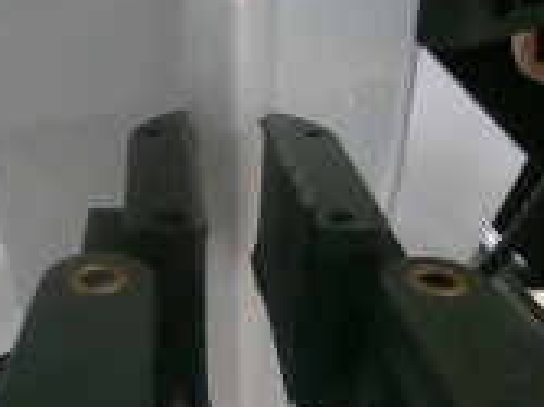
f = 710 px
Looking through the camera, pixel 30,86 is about 0.15 metres away.
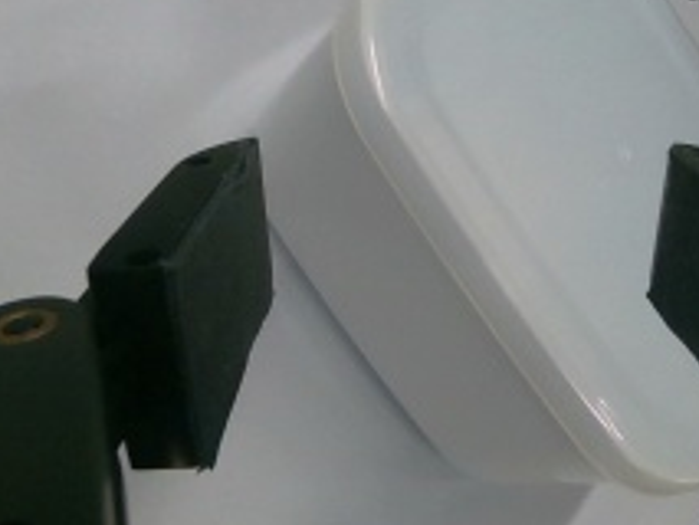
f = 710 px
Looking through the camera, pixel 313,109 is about 0.14 metres away.
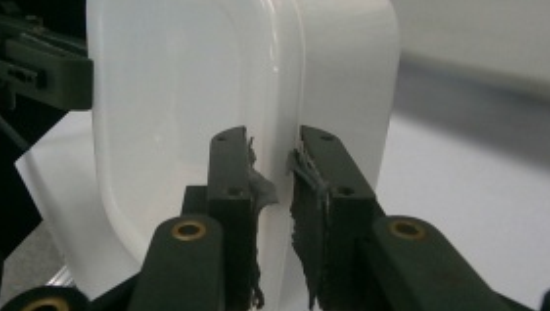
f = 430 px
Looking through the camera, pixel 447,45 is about 0.30 metres away.
